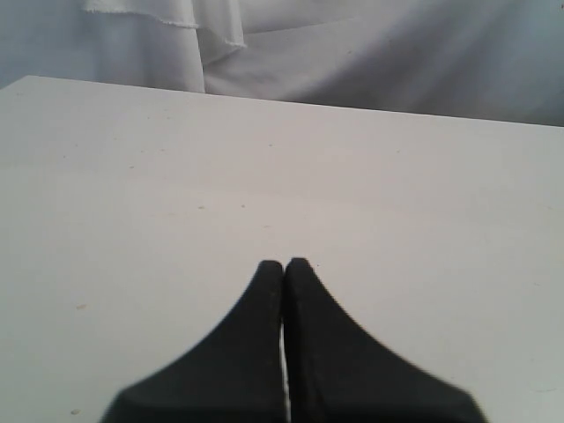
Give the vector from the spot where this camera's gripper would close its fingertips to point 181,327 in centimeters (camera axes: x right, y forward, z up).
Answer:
(-7.4, 19.9, -6.7)

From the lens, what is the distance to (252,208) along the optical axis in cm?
43.8

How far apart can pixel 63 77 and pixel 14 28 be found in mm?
112

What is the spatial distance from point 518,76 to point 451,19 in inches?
6.63

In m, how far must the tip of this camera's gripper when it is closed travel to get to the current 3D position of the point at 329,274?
0.26

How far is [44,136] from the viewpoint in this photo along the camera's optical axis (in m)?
0.54

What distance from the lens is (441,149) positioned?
0.56m

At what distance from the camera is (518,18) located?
29.48 inches

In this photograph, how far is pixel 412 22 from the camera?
30.63 inches

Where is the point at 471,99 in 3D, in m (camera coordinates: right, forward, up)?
(0.368, 0.841, 0.178)

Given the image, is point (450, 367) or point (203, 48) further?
point (203, 48)

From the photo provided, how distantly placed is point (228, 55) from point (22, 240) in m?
0.58

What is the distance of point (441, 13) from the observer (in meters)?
0.76

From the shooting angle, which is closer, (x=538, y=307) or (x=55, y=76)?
(x=538, y=307)

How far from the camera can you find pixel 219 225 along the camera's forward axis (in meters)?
0.41

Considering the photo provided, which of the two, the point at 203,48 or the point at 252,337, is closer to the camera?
the point at 252,337

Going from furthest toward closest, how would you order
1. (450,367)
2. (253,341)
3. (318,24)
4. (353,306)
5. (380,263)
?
(318,24) → (380,263) → (353,306) → (450,367) → (253,341)

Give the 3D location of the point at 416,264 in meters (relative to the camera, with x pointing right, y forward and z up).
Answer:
(0.120, 0.383, -0.064)

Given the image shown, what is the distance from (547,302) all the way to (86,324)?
14.10 inches

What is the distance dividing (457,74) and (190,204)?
2.014 ft

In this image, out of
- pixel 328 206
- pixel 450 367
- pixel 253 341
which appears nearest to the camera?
pixel 253 341

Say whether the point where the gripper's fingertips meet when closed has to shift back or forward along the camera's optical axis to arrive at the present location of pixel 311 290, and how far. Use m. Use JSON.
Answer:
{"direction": "back", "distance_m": 0.023}

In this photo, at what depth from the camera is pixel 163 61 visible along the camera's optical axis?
0.83m

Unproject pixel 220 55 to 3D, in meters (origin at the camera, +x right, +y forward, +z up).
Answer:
(-0.118, 0.858, 0.268)

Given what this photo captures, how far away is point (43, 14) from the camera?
2.613 ft

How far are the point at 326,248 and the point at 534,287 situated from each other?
17.5 centimetres

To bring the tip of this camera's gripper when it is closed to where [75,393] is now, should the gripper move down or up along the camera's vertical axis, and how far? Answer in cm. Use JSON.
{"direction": "down", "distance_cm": 9.4}
